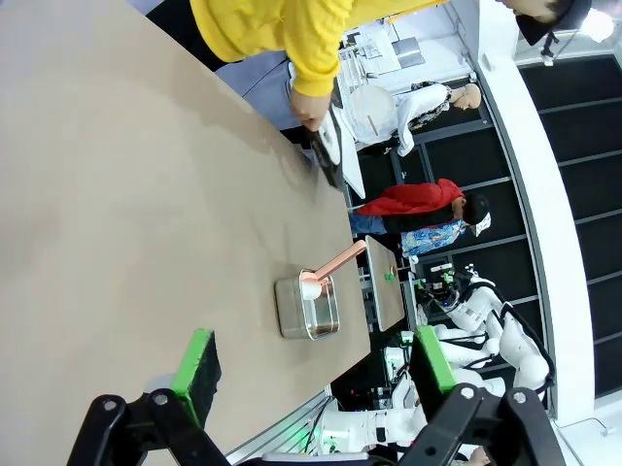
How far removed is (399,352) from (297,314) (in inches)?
70.86

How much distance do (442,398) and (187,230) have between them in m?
0.382

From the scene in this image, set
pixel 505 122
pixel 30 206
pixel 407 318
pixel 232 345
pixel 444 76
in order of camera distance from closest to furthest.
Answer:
1. pixel 30 206
2. pixel 232 345
3. pixel 407 318
4. pixel 505 122
5. pixel 444 76

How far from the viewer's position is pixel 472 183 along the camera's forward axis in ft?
14.486

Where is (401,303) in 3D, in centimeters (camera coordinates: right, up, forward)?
(83.5, -59.2, 311.3)

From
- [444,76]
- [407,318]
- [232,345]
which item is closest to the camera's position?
[232,345]

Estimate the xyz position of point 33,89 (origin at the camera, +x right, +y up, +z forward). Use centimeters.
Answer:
(-25.3, 13.6, 23.1)

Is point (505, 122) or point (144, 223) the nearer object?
point (144, 223)

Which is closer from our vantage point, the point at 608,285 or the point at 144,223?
the point at 144,223

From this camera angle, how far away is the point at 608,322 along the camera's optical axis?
3.383 m

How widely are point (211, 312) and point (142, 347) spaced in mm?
126

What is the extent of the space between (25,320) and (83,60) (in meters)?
0.271

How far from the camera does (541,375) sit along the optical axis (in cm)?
79.5

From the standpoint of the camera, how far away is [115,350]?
0.281 meters

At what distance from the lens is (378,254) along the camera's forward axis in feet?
8.012

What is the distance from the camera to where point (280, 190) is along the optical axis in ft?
2.405

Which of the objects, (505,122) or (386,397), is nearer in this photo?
(386,397)

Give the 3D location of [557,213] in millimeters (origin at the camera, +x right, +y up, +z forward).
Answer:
(3150, 323, 3732)

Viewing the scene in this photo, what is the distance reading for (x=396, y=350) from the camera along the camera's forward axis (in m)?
2.149

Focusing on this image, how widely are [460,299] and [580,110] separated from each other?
469.8cm

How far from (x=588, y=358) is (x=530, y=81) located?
3.905 m

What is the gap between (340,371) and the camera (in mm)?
832

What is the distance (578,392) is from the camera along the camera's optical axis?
333.4 centimetres
